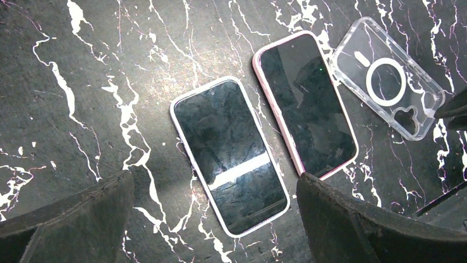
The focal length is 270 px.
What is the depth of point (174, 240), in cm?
26.9
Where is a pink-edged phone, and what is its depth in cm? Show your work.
Position in the image: (293, 72)
Edges: (279, 40), (335, 172)
Span in the image = √((335 - 279)² + (172 - 40)²) = 143 px
Physical span ≈ 15.1 cm
Distance = focal length · physical span / span in the image = 270 · 15.1 / 143 = 28.5 cm
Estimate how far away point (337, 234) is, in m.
0.098
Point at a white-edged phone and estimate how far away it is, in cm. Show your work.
Position in the image: (213, 117)
Edges: (200, 87), (261, 226)
Span in the image = √((261 - 200)² + (226 - 87)²) = 152 px
Physical span ≈ 15.2 cm
Distance = focal length · physical span / span in the image = 270 · 15.2 / 152 = 27.0 cm
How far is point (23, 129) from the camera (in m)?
0.235
